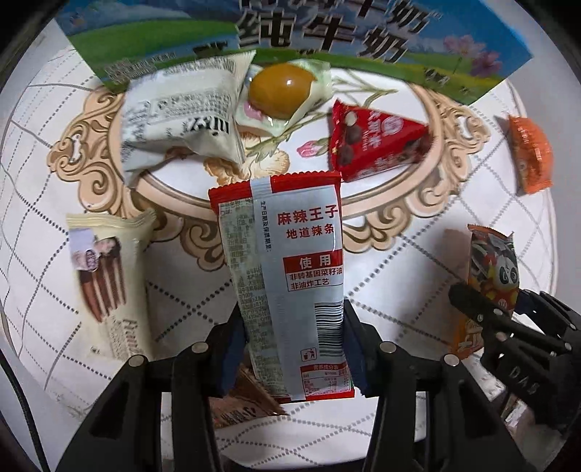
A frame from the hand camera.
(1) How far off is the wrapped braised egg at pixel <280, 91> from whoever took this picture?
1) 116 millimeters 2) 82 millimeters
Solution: 1)
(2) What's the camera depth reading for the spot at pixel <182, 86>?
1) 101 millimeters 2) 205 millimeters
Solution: 1)
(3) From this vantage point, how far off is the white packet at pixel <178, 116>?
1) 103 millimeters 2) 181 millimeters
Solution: 1)
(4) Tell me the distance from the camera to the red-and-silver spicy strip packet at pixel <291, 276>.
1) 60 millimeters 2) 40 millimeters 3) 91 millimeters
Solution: 3)
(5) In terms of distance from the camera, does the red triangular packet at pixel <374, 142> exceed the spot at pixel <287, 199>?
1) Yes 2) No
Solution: 1)
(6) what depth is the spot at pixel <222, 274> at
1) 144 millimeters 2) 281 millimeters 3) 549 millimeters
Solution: 1)
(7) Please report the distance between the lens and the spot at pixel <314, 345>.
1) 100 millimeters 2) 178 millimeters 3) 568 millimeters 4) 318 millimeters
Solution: 1)
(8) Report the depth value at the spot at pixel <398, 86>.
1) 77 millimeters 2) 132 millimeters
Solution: 2)
